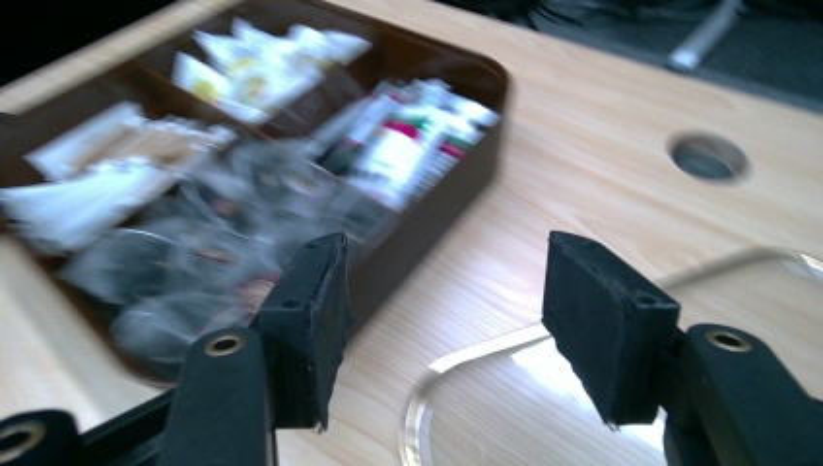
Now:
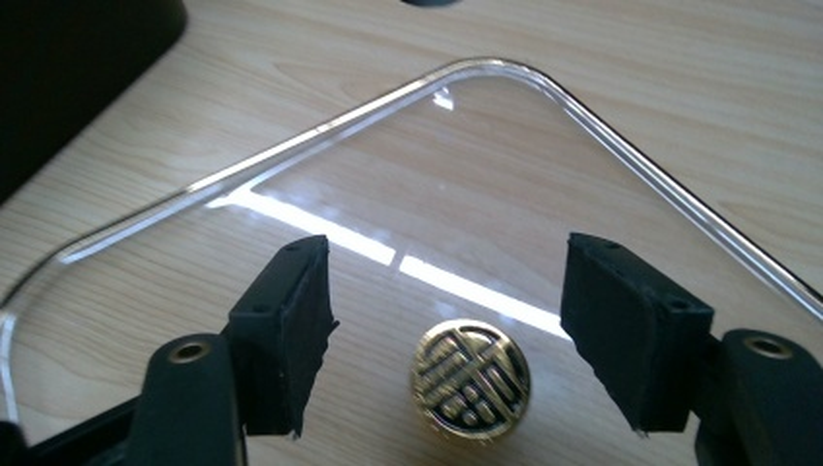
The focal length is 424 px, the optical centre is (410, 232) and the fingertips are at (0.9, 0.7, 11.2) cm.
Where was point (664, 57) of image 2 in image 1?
out of view
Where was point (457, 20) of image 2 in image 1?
[740, 199]
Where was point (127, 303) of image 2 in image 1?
[490, 417]
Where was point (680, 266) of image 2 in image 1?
out of view
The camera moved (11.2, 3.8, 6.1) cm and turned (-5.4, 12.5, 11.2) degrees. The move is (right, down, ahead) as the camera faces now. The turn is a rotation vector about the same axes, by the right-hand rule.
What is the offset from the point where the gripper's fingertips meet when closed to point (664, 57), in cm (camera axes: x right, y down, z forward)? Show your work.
Same point in image 1: out of view, so can't triangulate
Depth by eye ≈ 22.5 cm
Right of the camera ≈ 13.6 cm
Down from the camera ≈ -9.4 cm
Offset = (right, down, depth) - fingertips = (13.6, -9.4, 22.5) - (0.9, 0.7, 11.2) = (12.7, -10.1, 11.3) cm
If I closed now, would that point be between the fingertips? no
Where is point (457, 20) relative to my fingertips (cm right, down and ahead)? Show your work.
Same point in image 1: (740, 199)
Lens distortion: small
Corrected for the turn = (740, 199) rotated by (5.4, -12.5, -11.2) degrees = (601, 117)
Shift in x = 601 - 457 = 144 px
Pixels from centre = 601 - 410 = 191 px
Depth = (focal length · move right - pixels from centre · move ahead) / shift = (424 · 11.2 - 191 · 6.1) / 144 = (4748.8 - 1165.1) / 144 = 3583.7 / 144 = 24.9 cm
Right of the camera ≈ 2.7 cm
Down from the camera ≈ -12.6 cm
Offset = (right, down, depth) - fingertips = (2.7, -12.6, 24.9) - (0.9, 0.7, 11.2) = (1.8, -13.3, 13.7) cm
If I closed now, would that point be between the fingertips? no
